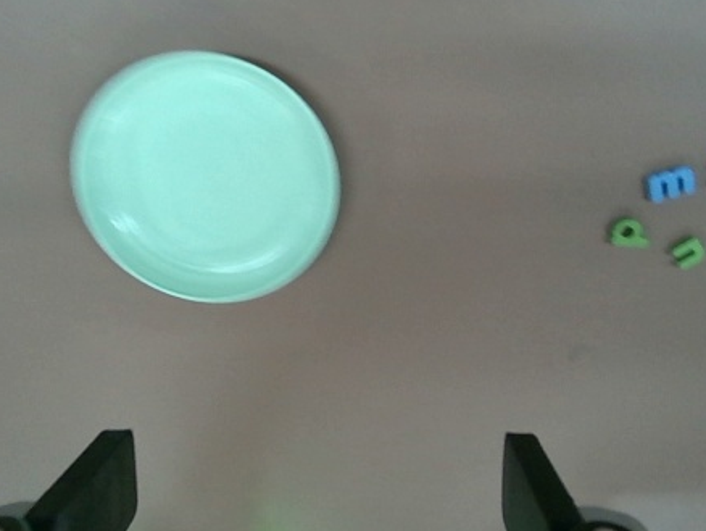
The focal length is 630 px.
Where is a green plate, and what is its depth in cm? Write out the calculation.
Position in the image: (203, 168)
Opposite edges: (71, 176), (337, 176)
Apparent span = 337 - 71 = 266 px
Real span: about 20.3 cm
Depth = focal length * real span / apparent span = 630 * 20.3 / 266 = 48.1 cm
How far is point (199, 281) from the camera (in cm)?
52.7
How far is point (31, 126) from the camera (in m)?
0.485
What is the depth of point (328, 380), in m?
0.583
